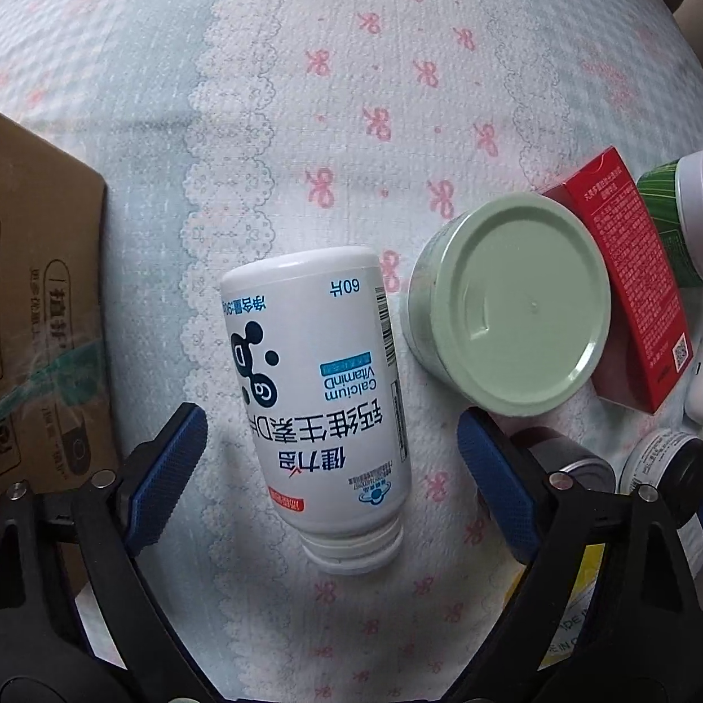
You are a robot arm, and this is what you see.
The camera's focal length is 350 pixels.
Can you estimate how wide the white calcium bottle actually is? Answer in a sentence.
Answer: A gripper closing on the white calcium bottle needs an opening of about 1.7 inches.
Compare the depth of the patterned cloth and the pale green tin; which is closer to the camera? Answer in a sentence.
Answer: Looking at the patterned cloth and the pale green tin, what sits nearer the lens is the pale green tin.
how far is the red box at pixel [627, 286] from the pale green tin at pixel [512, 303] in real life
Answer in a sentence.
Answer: distance from the pale green tin to the red box is roughly 2.1 inches
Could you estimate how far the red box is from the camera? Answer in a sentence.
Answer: Along the camera's viewing axis, the red box is 3.5 inches out.
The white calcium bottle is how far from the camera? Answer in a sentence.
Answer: Along the camera's viewing axis, the white calcium bottle is 3.3 inches out.
